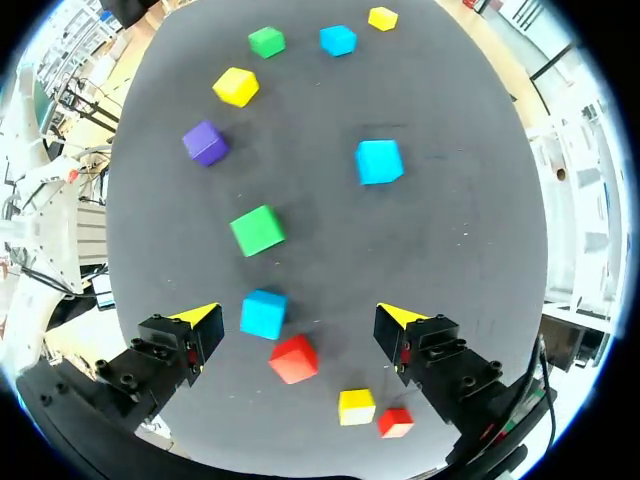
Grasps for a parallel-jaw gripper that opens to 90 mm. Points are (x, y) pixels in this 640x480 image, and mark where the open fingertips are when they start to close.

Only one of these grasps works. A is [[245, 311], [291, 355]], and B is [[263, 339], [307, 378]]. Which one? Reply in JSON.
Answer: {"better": "B", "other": "finger_hits_object"}

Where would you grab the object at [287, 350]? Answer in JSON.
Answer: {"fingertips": [[262, 363], [330, 342]]}

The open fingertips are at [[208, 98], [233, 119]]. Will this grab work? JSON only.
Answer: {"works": false, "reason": "slips"}

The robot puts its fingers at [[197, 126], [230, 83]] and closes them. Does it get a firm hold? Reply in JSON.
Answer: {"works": false, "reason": "finger_hits_object"}

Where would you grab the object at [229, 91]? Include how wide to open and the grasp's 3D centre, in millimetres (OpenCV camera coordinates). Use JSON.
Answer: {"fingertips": [[225, 115], [259, 73]], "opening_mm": 64, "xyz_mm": [-68, -150, 183]}

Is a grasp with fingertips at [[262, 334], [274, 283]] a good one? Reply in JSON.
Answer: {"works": true}

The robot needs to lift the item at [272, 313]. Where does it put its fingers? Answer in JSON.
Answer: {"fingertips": [[239, 302], [298, 316]]}

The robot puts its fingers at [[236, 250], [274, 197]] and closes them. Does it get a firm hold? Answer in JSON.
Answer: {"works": true}

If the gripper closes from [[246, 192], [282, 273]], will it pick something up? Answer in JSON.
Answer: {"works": true}

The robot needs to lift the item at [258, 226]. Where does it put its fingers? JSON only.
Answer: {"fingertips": [[237, 246], [291, 218]]}

